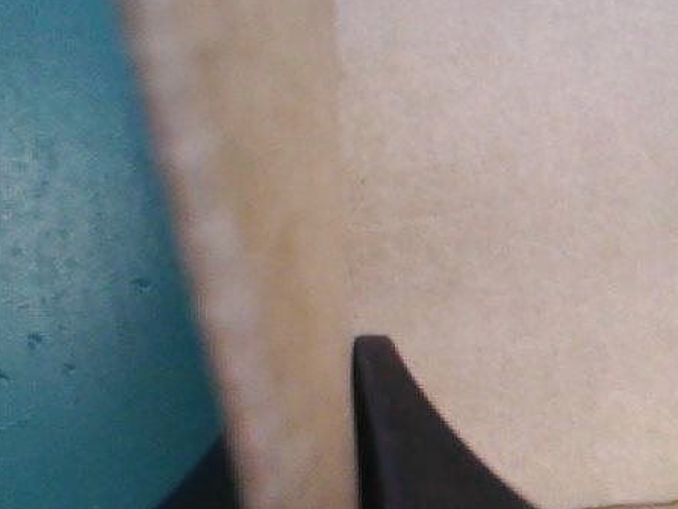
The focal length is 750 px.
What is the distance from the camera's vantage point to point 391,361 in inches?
4.26

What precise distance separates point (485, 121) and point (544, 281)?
38mm

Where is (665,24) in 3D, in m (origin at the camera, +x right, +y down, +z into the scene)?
(0.068, -0.048, 0.155)

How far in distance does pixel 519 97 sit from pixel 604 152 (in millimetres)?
22

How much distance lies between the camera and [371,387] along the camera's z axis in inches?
3.91

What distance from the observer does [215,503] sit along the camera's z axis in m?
0.075

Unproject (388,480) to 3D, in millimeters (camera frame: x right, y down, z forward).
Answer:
(5, 23, 79)

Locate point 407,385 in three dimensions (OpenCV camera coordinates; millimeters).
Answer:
(9, 17, 100)

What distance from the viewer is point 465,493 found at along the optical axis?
0.250ft

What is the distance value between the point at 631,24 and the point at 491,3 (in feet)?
0.097

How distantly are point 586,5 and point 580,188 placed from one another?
0.126ft

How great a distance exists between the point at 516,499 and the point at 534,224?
0.097 m

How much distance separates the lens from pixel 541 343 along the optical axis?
170 millimetres

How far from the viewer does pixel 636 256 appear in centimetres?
16.7

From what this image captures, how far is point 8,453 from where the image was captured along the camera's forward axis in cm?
18.7

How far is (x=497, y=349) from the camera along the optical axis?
170mm

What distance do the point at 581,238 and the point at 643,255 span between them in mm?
14

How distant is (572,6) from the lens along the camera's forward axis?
0.153 meters
